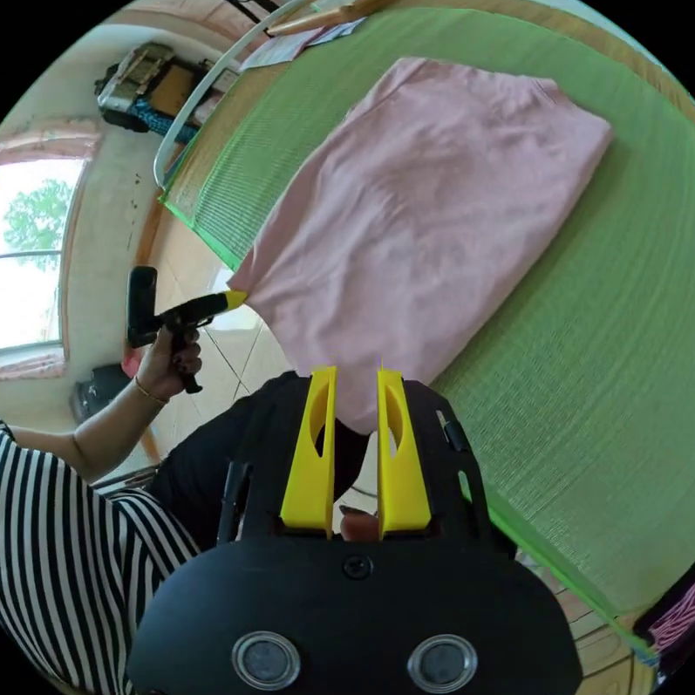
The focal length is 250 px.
Could you estimate how far pixel 555,408 is from the camera? Round it. -> approx. 18 centimeters
Which is further off, pixel 516,400 or pixel 364,172? -> pixel 364,172
Pixel 442,313 nearer to the lens than pixel 367,315? Reply YES or NO. -> YES
Can you tell how far pixel 441,330 is from the camera? Round it. -> approx. 24 centimeters
what is distance of pixel 478,218 to the camera
Round it. -> approx. 22 centimeters
